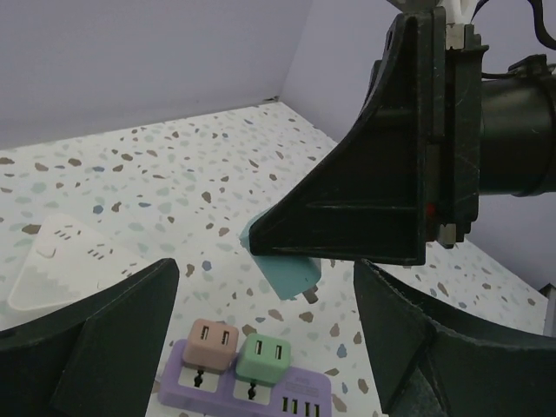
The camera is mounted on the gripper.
**If the arm on the image's right takes whichever of the two is further right, which does it take, the white power strip @ [72, 262] or the purple power strip @ [304, 388]?**
The purple power strip.

**To crop the white power strip @ [72, 262] out of this picture while leaving the pink plug @ [209, 351] in, which edge, left or right, should the crop come from?**
Left.

**I want to add a text label beside the pink plug @ [209, 351] on its side away from the gripper. Should it go to the right or left of the pink plug @ [209, 351]?**
Left.

**To get the green plug @ [265, 360] sharp after focusing on the teal plug @ [292, 275], would the focus have to move farther out?**
Yes.

